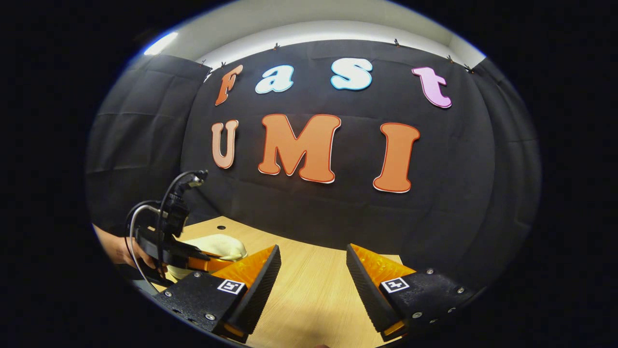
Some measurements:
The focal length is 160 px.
How far is point column 251, row 144 from me, looking through this camera?
A: 16 inches B: 9 inches C: 47 inches D: 28 inches
D
Camera-to-point column 354, row 65 range?
A: 19 inches B: 38 inches
A
Point column 397, row 257 from point column 354, row 65, distance?
A: 40 inches B: 61 inches
A
Estimate the real-world distance between point column 251, row 144 and point column 401, row 188.
A: 86 inches B: 27 inches C: 40 inches D: 59 inches
B
Give me the depth of point column 375, row 238.
A: 11 inches B: 23 inches
B
